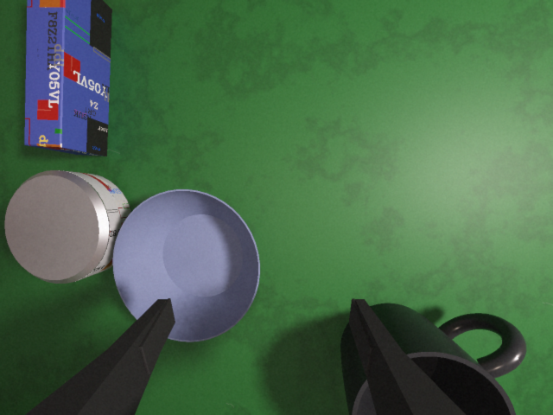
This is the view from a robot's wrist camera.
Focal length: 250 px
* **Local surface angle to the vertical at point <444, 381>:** 5 degrees
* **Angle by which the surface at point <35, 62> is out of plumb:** 90 degrees
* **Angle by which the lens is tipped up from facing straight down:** 7 degrees
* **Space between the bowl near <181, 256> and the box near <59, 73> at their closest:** 6.4 centimetres
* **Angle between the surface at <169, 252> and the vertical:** 90 degrees
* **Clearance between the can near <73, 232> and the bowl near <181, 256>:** 1.0 centimetres
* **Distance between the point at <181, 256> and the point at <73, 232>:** 7.6 centimetres
